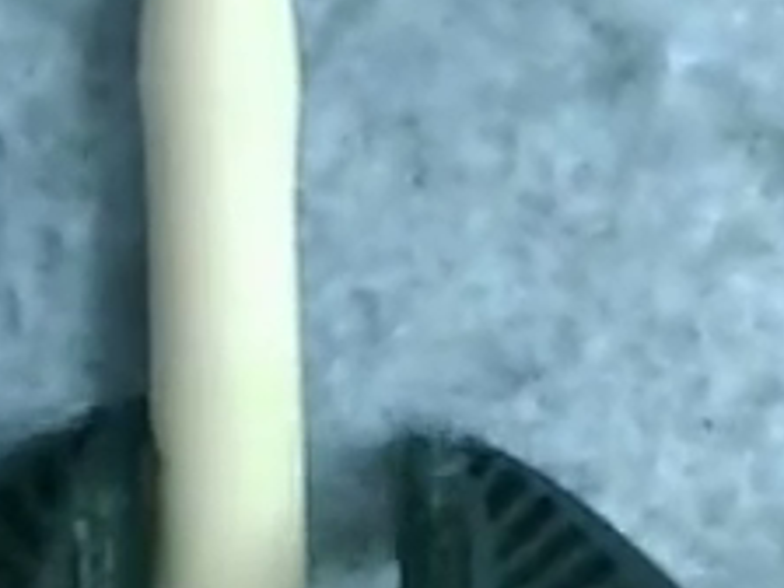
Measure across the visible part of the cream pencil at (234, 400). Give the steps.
Real size ≈ 1.2 cm
Opposite edges: (147, 402), (301, 399)
Size in the image = √((301 - 147)² + (402 - 399)²) = 154 px
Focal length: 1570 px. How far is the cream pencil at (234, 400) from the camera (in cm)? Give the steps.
Depth = focal length · real size / size in the image = 1570 · 1.2 / 154 = 12.2 cm
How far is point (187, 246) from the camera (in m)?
0.117
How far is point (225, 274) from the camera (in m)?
0.117
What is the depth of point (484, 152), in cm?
12.4
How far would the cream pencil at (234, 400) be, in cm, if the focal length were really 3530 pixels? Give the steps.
Depth = focal length · real size / size in the image = 3530 · 1.2 / 154 = 27.5 cm
